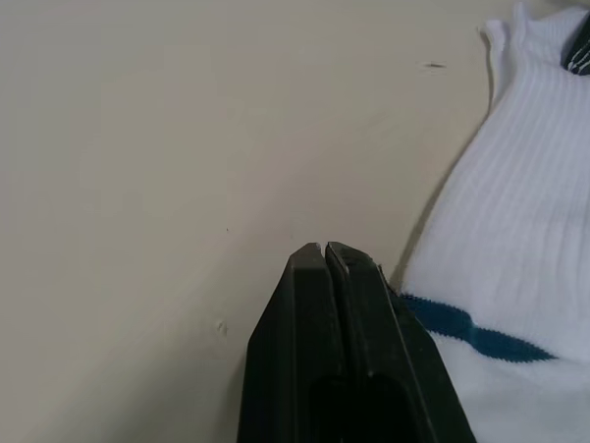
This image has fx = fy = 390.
How far is the spot at pixel (132, 340) from me, looking through this camera? (in inches) Digits only.
4

how far between the spot at pixel (330, 248) and the spot at pixel (132, 340)
(in inches) Digits only.
2

At what distance from the camera does the spot at pixel (473, 234) appear? (in inches) Digits only.
4

